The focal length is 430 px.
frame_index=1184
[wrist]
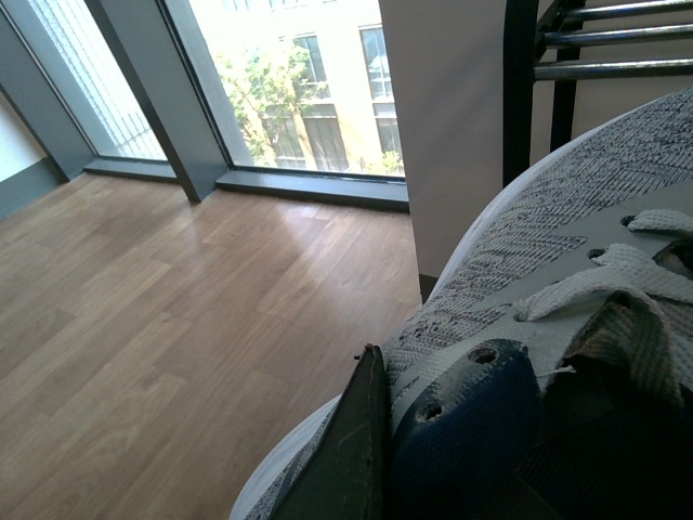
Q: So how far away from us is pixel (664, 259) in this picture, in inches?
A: roughly 3.6 in
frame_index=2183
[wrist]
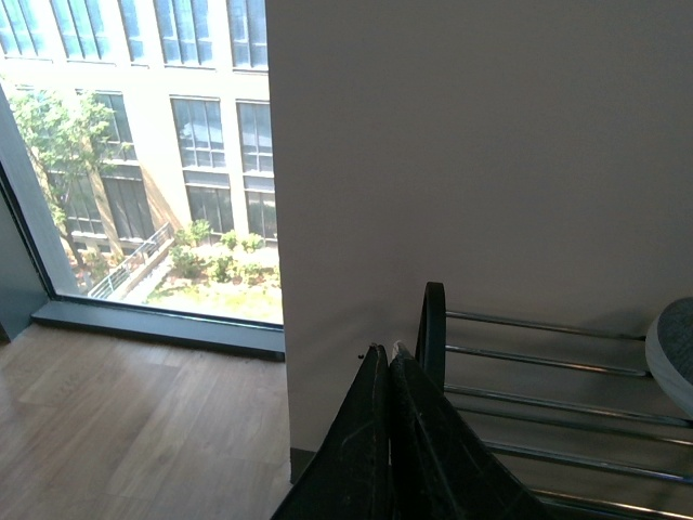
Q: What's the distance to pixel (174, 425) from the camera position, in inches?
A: roughly 36.6 in
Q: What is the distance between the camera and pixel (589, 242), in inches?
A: roughly 17.9 in
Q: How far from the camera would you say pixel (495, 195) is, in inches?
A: roughly 17.5 in
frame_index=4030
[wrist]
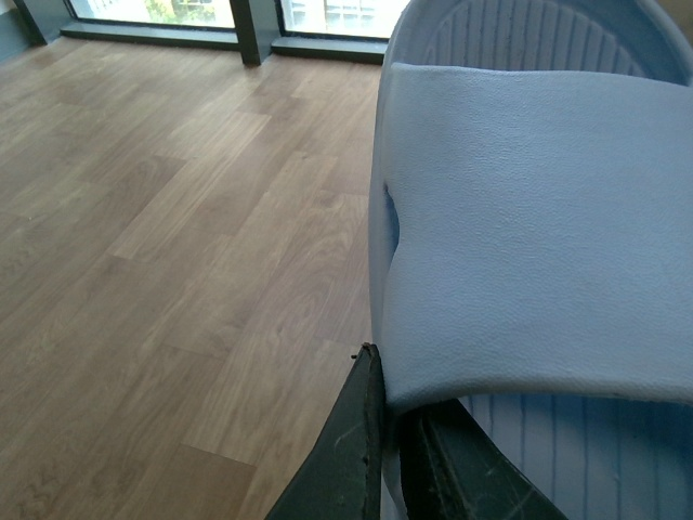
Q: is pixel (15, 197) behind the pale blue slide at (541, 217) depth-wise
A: yes
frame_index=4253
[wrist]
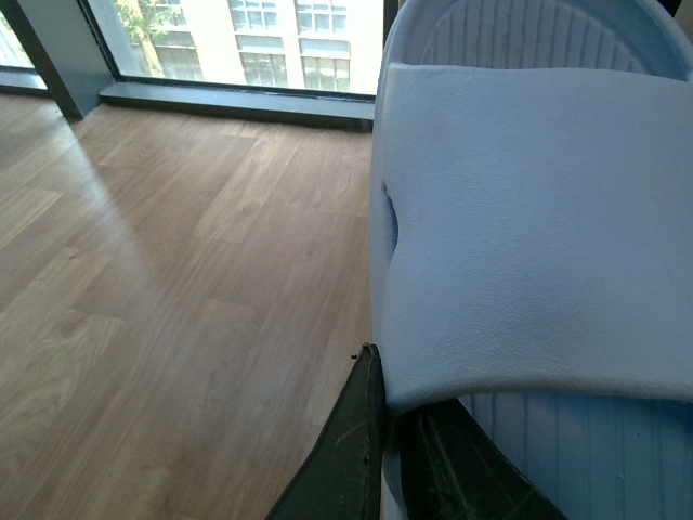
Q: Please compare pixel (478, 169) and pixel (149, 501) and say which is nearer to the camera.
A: pixel (478, 169)
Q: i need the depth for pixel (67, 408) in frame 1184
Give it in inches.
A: roughly 43.9 in
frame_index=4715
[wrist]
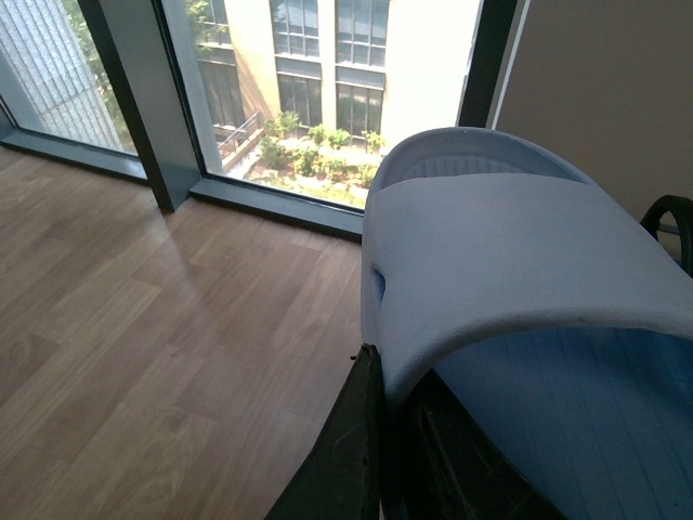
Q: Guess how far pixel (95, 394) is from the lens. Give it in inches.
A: roughly 33.6 in
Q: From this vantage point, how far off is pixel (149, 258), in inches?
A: roughly 44.7 in
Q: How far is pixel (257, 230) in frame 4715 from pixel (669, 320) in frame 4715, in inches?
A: roughly 46.7 in
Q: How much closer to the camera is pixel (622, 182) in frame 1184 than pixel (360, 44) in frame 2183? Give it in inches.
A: 10.5 in
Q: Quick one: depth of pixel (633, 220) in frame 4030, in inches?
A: roughly 3.0 in
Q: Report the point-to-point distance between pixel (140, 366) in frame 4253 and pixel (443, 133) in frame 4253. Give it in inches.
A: roughly 25.6 in
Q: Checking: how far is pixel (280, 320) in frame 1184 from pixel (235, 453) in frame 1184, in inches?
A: roughly 15.1 in
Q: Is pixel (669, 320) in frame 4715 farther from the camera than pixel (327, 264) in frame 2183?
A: no
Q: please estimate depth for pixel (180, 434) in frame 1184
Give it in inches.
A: roughly 38.3 in
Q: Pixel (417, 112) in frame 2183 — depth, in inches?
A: roughly 16.3 in
